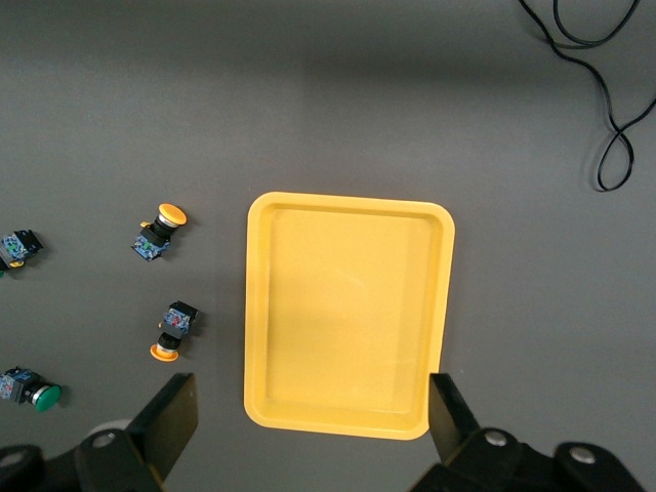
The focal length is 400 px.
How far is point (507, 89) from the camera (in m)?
0.497
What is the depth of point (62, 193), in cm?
55.9
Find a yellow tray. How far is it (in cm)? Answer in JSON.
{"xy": [346, 272], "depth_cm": 54.7}
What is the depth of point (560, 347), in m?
0.547
